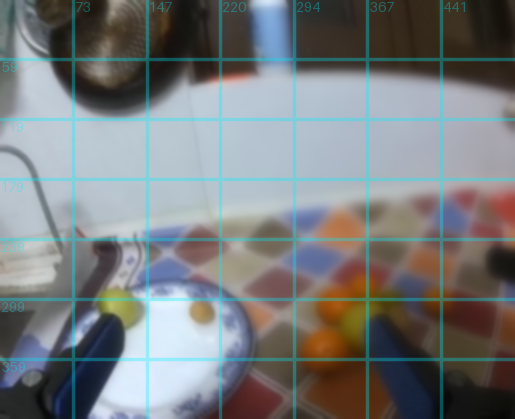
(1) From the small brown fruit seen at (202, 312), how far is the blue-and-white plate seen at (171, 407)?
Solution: ~4.4 inches
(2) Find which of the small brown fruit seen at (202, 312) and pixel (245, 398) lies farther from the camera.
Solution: the small brown fruit seen at (202, 312)
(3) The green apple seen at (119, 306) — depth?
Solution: ~11.3 inches
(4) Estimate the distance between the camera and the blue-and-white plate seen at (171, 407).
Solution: ~8.0 inches
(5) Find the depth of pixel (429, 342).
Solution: ~9.5 inches
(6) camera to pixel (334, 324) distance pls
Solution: ~10.8 inches
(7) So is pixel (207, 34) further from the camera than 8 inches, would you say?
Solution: yes
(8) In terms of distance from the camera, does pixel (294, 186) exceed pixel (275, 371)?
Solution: yes
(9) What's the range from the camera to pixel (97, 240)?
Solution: ~17.2 inches
